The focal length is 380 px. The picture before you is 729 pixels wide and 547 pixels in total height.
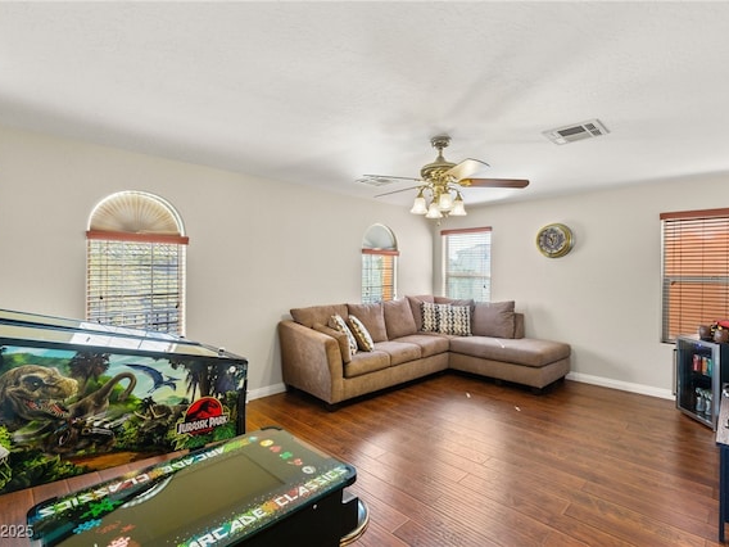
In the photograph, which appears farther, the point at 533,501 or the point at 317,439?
the point at 317,439

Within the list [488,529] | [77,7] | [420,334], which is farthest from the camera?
[420,334]

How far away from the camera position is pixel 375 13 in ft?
4.91

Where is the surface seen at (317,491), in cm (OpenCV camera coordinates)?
(-12, 57, 99)

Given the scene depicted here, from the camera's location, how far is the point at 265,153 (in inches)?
129

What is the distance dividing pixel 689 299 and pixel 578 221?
4.66ft

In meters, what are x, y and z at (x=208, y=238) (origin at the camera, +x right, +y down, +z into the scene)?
(-1.53, -0.35, 3.74)

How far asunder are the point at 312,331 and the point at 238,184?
1722 millimetres

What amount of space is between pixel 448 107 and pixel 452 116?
14 cm

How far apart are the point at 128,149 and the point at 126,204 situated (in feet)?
1.56

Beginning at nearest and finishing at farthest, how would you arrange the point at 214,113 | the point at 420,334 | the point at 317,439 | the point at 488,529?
the point at 488,529 → the point at 214,113 → the point at 317,439 → the point at 420,334

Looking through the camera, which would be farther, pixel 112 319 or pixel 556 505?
pixel 112 319

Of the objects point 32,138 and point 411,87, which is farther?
point 32,138

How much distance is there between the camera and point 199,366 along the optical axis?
1383 mm

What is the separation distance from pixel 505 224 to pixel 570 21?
13.4ft

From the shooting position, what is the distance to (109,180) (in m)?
3.19

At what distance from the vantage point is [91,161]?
122 inches

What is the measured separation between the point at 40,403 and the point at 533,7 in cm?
216

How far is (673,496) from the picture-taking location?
2.24m

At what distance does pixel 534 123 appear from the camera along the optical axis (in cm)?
252

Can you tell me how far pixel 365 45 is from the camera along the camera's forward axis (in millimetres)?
1710

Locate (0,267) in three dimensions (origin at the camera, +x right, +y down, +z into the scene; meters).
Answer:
(-2.59, -0.04, 2.74)

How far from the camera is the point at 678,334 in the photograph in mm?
4021
